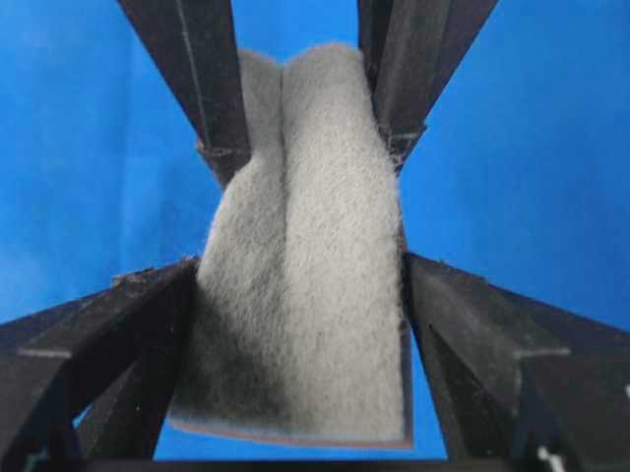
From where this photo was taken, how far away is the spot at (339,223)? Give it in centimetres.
14.4
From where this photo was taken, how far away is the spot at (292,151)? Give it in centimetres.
16.9
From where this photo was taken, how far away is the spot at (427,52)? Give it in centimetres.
14.8
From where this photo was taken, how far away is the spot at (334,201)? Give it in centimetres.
14.8
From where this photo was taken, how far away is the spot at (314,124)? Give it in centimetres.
16.9
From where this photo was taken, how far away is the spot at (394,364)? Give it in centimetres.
13.2
